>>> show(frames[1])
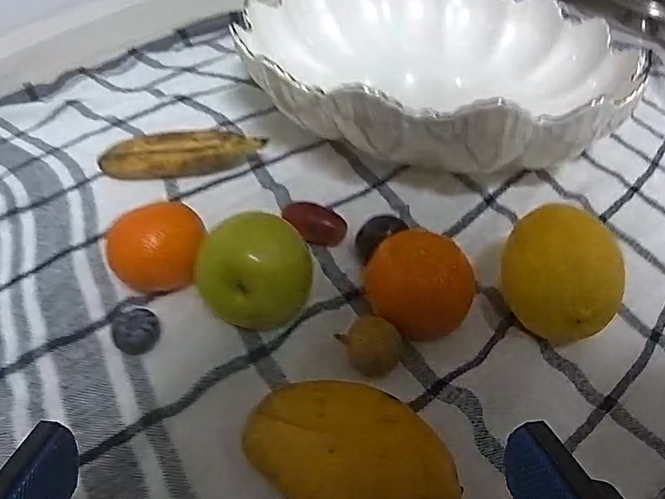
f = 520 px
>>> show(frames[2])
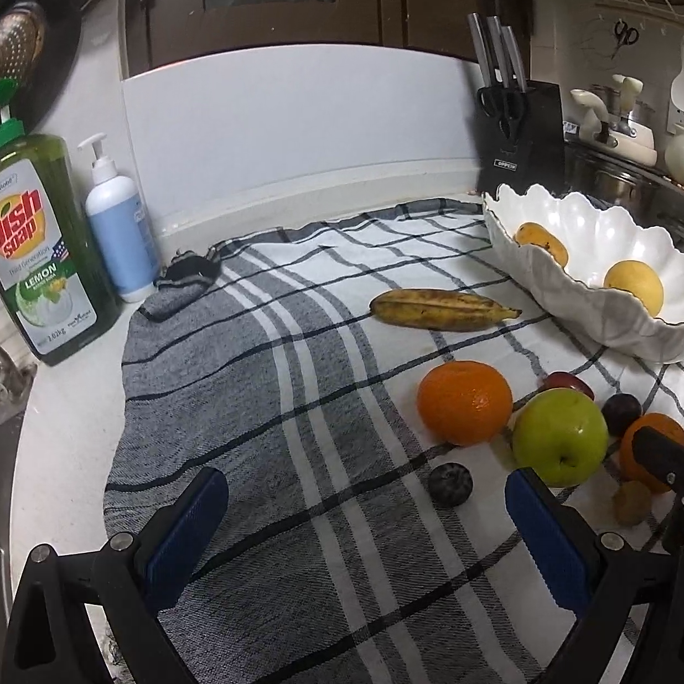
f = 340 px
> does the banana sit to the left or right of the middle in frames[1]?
left
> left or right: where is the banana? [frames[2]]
right
